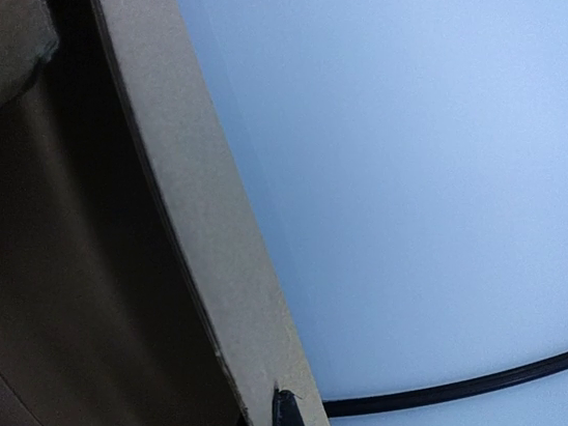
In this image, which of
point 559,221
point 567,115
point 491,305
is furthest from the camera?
point 491,305

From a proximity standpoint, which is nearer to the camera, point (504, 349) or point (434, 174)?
point (434, 174)

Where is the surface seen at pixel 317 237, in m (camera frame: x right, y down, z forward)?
(0.058, 0.042, 0.606)

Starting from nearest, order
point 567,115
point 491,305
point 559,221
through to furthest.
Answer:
point 567,115, point 559,221, point 491,305

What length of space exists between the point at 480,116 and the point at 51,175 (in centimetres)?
55.9

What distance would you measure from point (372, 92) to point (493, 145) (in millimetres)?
216

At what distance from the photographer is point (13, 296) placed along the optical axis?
5.49 inches

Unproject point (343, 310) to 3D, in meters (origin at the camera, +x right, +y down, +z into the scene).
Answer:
(0.114, 0.184, 0.651)

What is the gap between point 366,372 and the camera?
27.60 inches

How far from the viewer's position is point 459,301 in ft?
1.980

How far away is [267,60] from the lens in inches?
20.24

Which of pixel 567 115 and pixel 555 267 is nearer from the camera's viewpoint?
pixel 567 115

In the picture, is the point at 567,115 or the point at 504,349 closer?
the point at 567,115

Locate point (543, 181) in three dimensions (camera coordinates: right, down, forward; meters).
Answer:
(0.446, -0.057, 0.497)

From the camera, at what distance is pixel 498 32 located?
0.434 metres

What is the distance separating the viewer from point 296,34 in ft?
1.617

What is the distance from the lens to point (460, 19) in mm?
440

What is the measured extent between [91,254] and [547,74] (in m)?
0.639

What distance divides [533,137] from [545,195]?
107mm

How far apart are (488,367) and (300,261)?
0.497m

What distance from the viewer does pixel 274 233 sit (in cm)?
61.7

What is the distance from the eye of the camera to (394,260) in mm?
598

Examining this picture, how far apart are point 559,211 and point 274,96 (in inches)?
21.21
